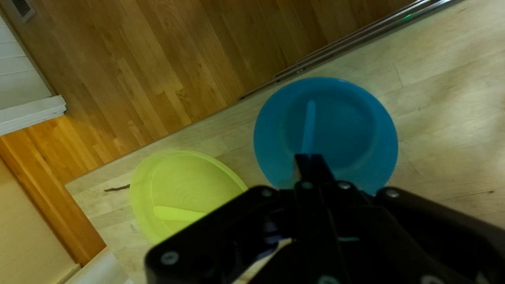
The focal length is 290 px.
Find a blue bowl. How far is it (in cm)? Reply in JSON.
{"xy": [355, 142], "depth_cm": 27.7}
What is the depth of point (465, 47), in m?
0.221
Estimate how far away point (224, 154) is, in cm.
33.5
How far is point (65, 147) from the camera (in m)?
1.876
